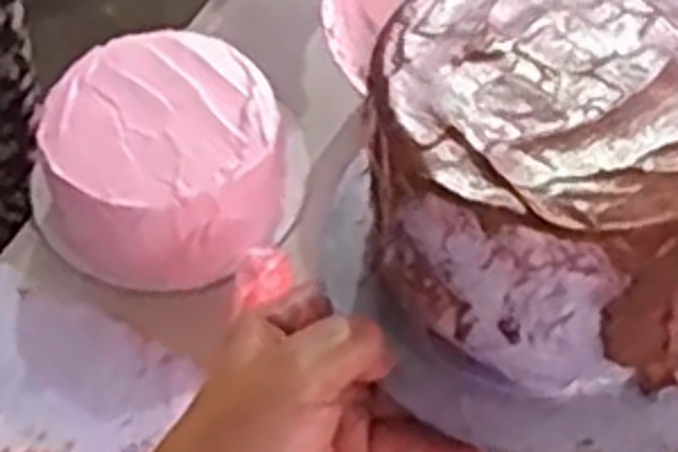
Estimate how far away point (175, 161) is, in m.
0.81
